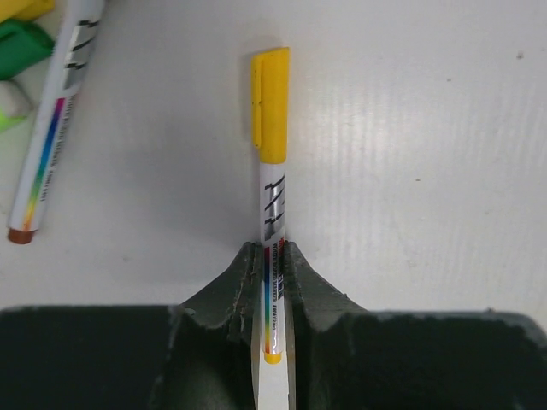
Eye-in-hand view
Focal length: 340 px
Let me check the distance from the surface at (131, 198) to the surface at (461, 71). Tell me briefly. -> Around 5.7 inches.
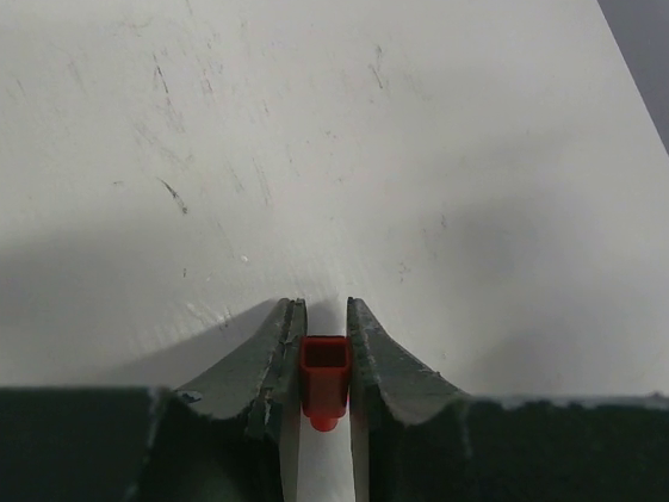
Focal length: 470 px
Let me check the distance from the surface at (227, 406) to the surface at (303, 141). Tell me briefly. -> Around 4.6 inches.
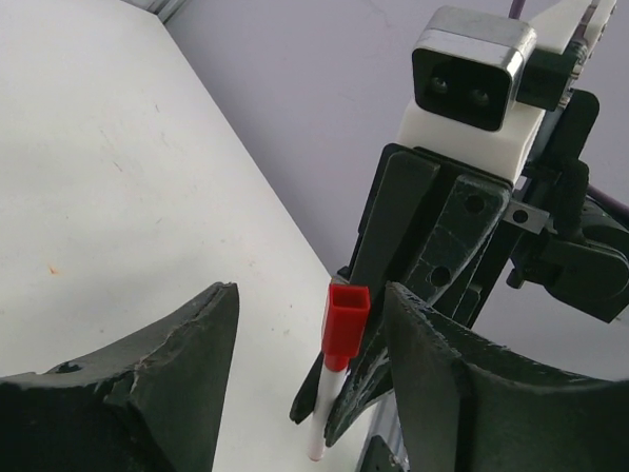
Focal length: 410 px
Let me check the distance from the surface at (305, 71) to the surface at (394, 426). Tell me briefly. -> Around 22.1 inches.
